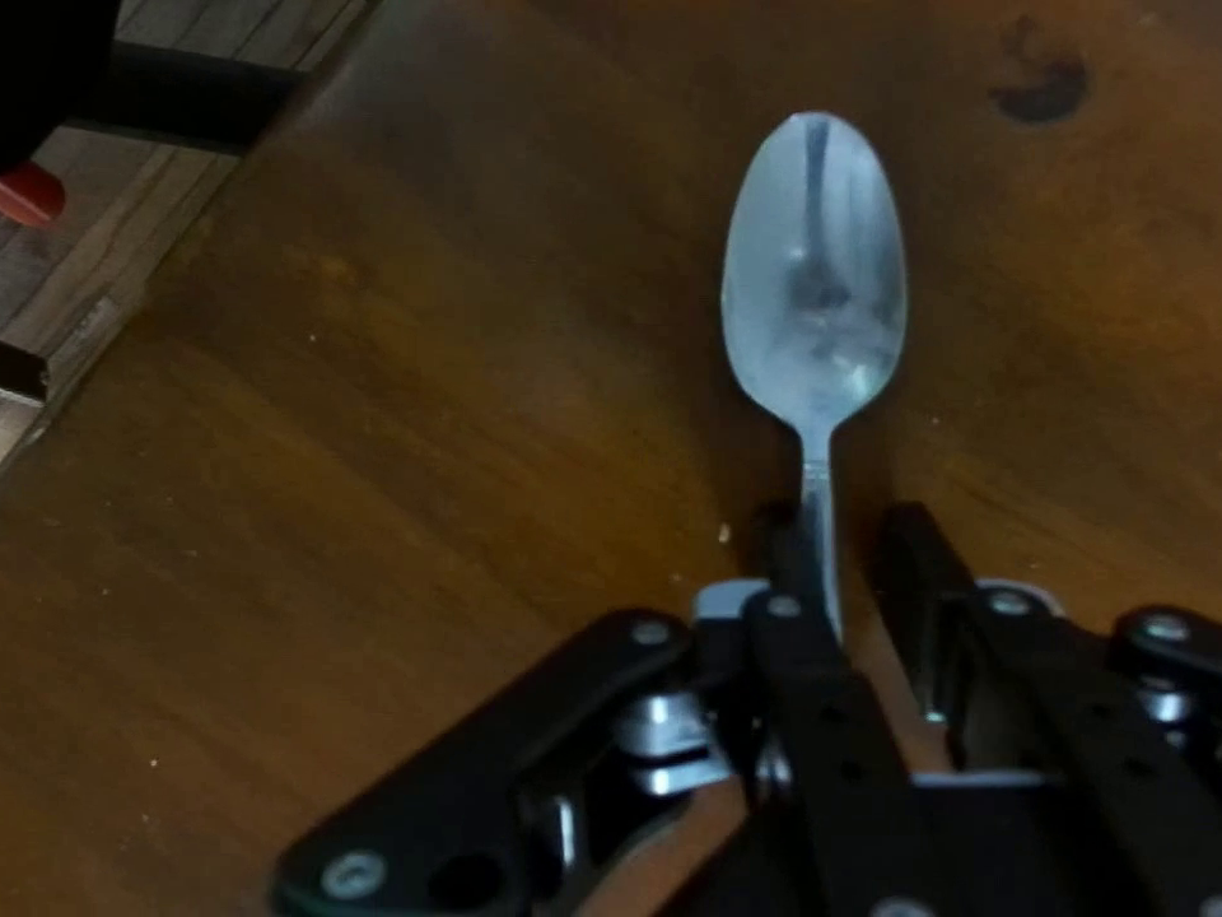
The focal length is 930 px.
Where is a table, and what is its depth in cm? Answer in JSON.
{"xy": [427, 447], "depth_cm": 17.6}
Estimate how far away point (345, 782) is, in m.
0.17
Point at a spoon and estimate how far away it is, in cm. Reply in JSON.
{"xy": [816, 273], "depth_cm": 16.5}
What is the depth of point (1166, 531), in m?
0.17
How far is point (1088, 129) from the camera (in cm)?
18.2
